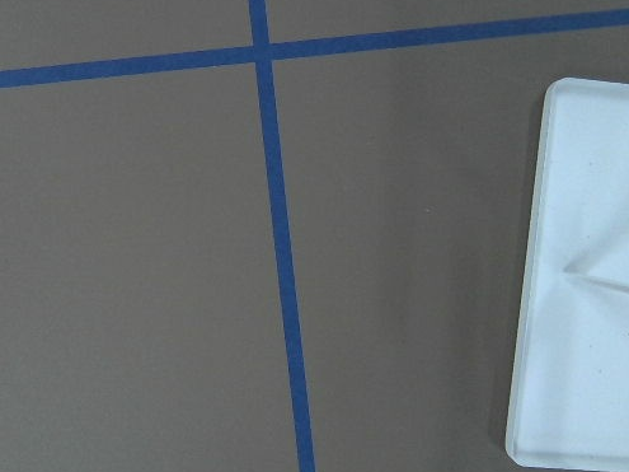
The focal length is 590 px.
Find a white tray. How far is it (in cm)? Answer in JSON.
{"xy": [594, 293], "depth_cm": 37.1}
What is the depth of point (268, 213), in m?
0.362
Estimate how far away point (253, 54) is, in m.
0.357
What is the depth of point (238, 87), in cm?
35.7
